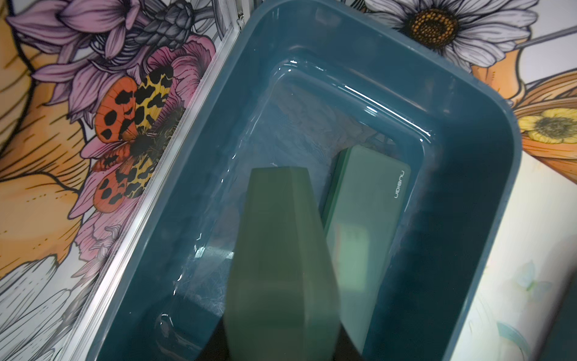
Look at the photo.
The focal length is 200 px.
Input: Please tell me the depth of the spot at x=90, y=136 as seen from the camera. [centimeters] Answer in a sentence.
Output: The spot at x=90, y=136 appears at a camera distance of 14.9 centimeters.
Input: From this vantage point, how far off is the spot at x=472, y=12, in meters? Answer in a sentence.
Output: Looking through the camera, the spot at x=472, y=12 is about 0.163 meters away.
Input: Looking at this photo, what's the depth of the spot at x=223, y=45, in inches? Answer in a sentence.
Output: Measured from the camera, the spot at x=223, y=45 is 10.3 inches away.
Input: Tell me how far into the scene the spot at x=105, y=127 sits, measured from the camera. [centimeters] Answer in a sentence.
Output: The distance from the camera to the spot at x=105, y=127 is 15.8 centimeters.
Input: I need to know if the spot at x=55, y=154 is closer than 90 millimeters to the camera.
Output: No
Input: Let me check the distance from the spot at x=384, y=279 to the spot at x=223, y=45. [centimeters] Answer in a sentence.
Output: Taking depth into account, the spot at x=384, y=279 and the spot at x=223, y=45 are 32.9 centimeters apart.
